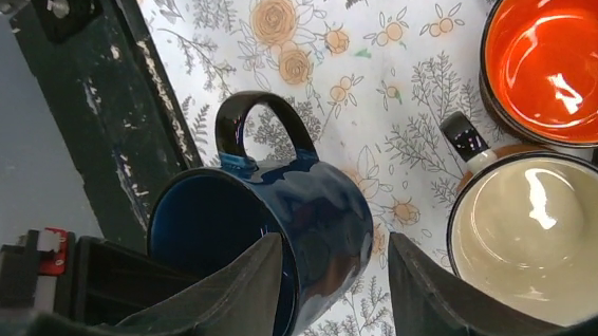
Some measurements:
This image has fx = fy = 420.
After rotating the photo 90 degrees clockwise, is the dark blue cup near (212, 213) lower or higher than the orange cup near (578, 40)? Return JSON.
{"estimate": "higher"}
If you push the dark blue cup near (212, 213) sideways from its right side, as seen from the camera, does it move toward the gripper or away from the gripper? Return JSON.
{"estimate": "away from the gripper"}
